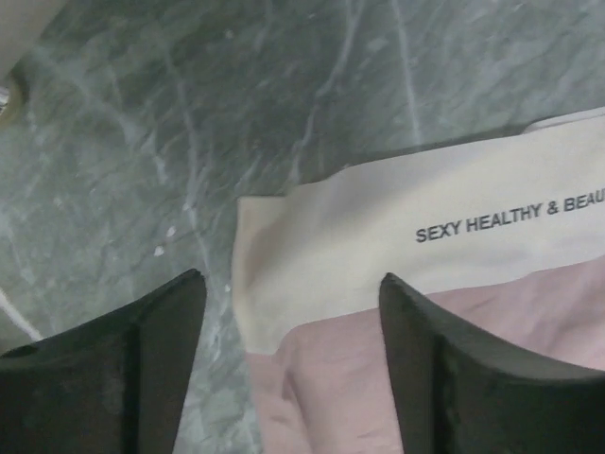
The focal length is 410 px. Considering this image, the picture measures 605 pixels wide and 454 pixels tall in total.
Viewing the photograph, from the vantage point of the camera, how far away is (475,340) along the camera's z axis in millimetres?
83

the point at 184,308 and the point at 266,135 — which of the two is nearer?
the point at 184,308

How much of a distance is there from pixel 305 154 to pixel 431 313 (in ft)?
0.336

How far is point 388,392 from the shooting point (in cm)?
22.1

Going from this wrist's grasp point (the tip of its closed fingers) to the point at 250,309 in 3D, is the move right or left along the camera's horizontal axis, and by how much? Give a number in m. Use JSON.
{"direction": "left", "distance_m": 0.021}

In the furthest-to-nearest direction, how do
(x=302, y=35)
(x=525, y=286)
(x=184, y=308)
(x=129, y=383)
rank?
(x=525, y=286)
(x=302, y=35)
(x=184, y=308)
(x=129, y=383)

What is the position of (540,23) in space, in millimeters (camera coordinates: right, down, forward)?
(107, -92, 182)

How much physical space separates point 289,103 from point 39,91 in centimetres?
10.0

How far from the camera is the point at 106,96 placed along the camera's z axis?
166mm

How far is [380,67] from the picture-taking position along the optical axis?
177 mm

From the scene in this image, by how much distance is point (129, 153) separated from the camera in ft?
0.567

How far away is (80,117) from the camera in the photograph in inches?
6.56

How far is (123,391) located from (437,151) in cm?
16.2

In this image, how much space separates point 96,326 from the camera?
0.091 meters

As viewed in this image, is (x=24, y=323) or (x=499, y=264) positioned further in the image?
(x=499, y=264)

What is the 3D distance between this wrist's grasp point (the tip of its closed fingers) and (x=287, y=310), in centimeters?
5.6

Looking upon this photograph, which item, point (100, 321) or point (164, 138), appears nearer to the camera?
point (100, 321)

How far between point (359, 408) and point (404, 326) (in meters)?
0.133

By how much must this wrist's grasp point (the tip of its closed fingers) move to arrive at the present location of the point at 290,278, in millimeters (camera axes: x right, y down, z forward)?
(-1, 6, 47)

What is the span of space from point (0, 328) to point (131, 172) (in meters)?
0.095

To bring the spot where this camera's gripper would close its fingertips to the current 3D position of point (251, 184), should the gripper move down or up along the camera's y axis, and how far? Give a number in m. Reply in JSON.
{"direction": "up", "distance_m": 0.037}

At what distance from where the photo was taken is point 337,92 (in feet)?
0.583

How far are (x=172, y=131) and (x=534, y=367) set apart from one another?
0.509 feet

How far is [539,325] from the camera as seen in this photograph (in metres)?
0.223

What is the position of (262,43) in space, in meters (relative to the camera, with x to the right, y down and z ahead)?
(-0.017, -0.076, 0.169)

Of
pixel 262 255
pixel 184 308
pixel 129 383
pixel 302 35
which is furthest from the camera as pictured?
pixel 262 255

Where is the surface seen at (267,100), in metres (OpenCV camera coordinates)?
(-0.015, -0.054, 0.175)
